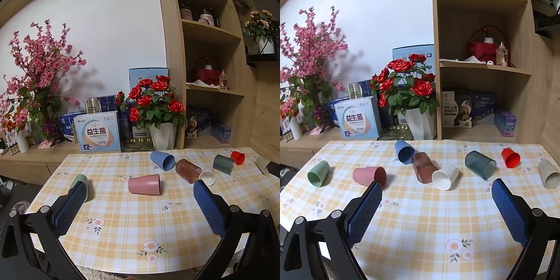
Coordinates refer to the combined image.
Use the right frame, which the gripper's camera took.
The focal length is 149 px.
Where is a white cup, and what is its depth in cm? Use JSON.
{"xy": [445, 176], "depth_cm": 43.8}
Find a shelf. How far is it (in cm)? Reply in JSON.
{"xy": [486, 66], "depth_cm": 51.0}
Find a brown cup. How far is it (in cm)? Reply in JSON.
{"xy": [423, 167], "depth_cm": 43.5}
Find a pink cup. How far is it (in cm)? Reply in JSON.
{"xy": [369, 175], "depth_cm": 40.8}
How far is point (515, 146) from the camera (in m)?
0.634
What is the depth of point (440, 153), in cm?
61.2
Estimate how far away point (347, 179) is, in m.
0.475
